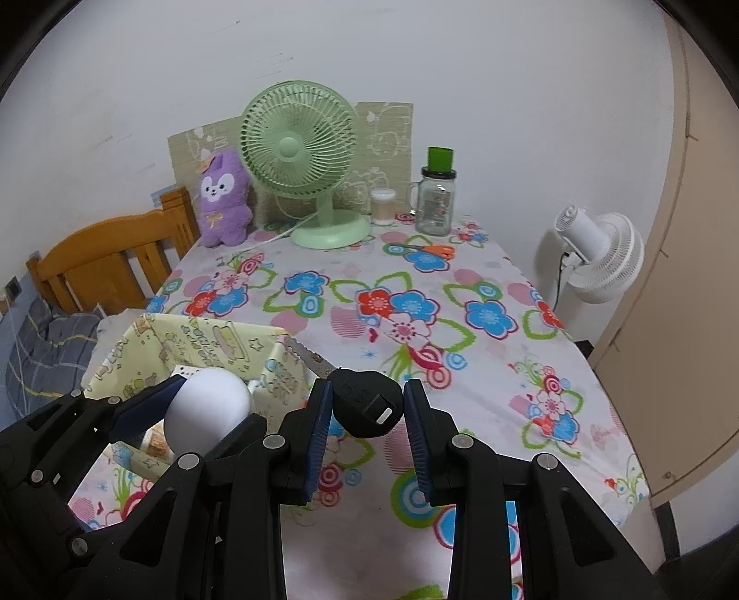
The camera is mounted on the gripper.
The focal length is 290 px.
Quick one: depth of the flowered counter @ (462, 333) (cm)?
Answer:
Approx. 36.1 cm
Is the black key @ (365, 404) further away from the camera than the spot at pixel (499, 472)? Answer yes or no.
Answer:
Yes
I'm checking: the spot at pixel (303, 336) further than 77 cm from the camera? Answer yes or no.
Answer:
No
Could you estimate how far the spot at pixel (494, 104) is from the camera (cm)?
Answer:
Approx. 49.4 cm
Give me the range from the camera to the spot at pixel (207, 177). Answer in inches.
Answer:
Approx. 20.2 in
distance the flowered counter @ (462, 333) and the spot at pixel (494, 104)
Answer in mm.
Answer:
Approx. 583 mm
